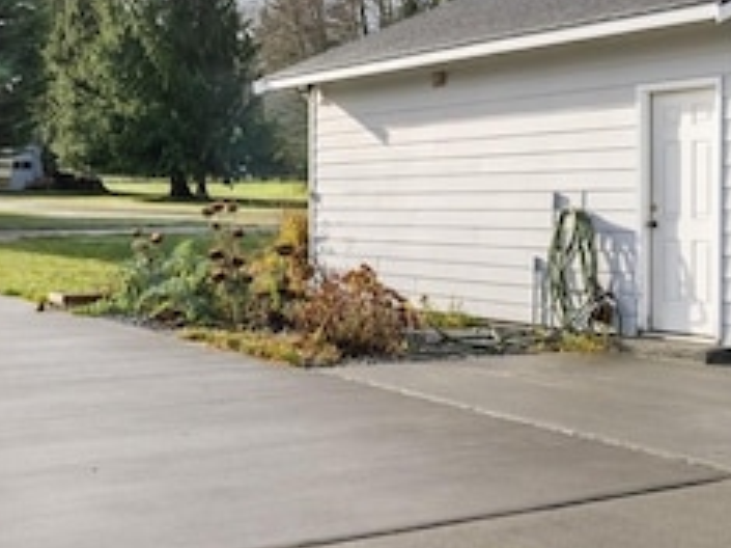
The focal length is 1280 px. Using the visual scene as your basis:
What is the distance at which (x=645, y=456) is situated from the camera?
20.1 ft

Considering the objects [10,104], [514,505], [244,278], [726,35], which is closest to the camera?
[514,505]

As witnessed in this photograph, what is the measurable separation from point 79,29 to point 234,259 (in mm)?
34209

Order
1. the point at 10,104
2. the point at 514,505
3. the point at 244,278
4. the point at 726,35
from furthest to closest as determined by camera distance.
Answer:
the point at 10,104
the point at 244,278
the point at 726,35
the point at 514,505

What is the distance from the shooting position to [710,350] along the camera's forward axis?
942 cm

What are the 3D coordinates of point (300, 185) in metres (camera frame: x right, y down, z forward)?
(-2.40, -3.34, 47.94)

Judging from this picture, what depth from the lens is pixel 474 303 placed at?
12.3 meters

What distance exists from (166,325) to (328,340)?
2.34 metres

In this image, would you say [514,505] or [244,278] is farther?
[244,278]

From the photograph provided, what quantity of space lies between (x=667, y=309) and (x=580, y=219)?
1117 mm

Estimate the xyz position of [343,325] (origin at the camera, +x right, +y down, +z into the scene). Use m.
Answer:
(-0.16, 0.39, 9.96)

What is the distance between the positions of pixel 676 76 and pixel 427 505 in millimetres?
5663

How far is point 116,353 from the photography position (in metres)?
9.88

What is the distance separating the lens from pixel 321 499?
17.6ft

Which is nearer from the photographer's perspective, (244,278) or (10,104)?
(244,278)

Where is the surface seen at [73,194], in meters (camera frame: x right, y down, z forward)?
(-11.70, -3.23, 52.31)

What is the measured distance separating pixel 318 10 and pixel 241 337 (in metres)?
27.9

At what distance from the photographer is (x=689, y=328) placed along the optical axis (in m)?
9.84

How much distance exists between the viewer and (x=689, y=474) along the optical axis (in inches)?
226

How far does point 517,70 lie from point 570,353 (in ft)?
9.57

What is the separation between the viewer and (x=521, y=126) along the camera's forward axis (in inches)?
453

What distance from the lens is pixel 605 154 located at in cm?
1052

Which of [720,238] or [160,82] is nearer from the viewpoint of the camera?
[720,238]
